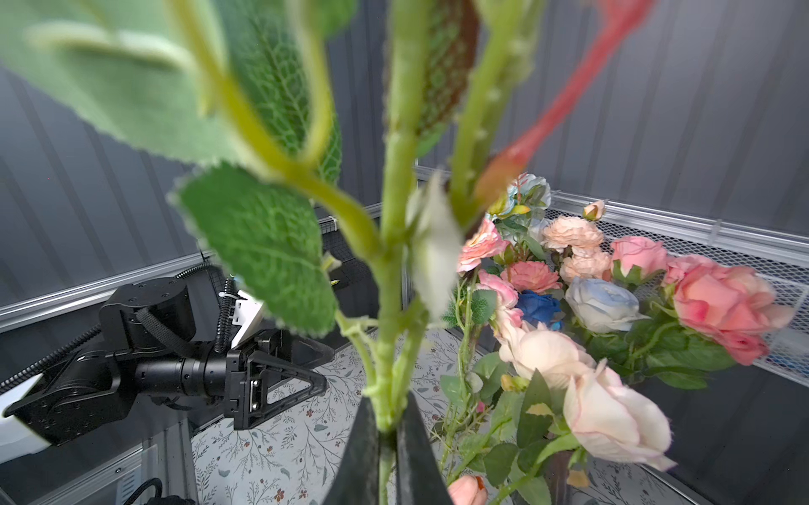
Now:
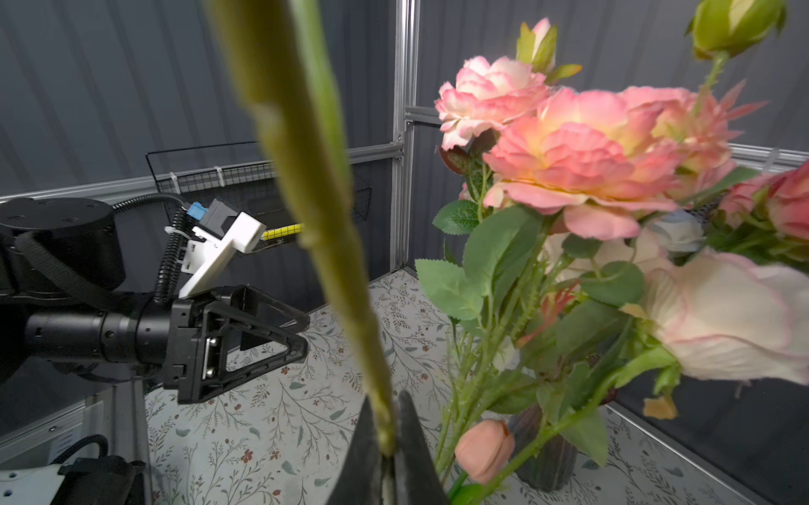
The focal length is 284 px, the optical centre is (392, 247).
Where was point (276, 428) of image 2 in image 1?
[303, 468]
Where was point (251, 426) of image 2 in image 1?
[282, 467]
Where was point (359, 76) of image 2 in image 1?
[368, 146]
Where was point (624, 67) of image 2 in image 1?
[591, 148]
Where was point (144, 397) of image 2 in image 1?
[190, 441]
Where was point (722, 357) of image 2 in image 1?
[602, 446]
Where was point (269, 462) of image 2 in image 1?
[299, 501]
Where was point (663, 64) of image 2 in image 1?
[621, 149]
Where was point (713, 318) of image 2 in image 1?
[593, 419]
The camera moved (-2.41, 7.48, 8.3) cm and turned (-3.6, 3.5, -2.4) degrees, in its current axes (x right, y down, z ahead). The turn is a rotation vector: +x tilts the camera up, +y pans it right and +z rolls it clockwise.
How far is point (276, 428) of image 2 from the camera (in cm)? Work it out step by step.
Match in image 1: (303, 468)
Lens distortion: small, but non-square pixels can throw off triangulation
Depth by eye ≈ 52.9 cm
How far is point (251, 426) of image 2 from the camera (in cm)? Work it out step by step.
Match in image 1: (282, 467)
Lens distortion: small, but non-square pixels can throw off triangulation
Depth by eye ≈ 53.0 cm
